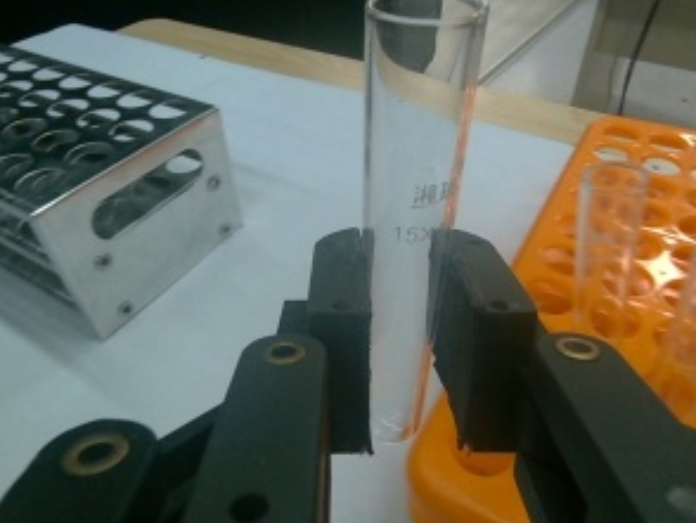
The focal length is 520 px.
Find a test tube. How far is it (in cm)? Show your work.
Position in the image: (614, 221)
Opposite edges: (576, 244), (632, 253)
Size in the image = √((632 - 576)² + (253 - 244)²) = 57 px
Physical size ≈ 1.4 cm
Depth = focal length · physical size / size in the image = 520 · 1.4 / 57 = 12.8 cm
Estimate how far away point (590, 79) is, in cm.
140.0
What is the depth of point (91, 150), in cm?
22.3
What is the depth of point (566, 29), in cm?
237.4
